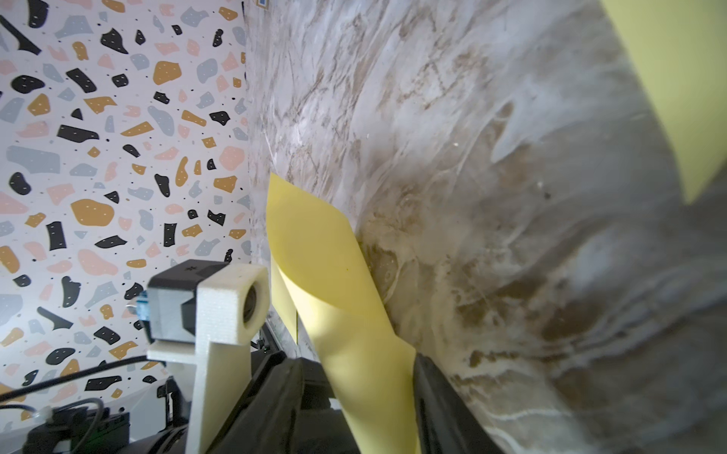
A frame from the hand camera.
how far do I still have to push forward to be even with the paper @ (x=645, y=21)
around 21 mm
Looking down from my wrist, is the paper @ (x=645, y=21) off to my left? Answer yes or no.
no
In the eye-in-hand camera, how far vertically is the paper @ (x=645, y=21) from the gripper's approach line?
up by 103 mm
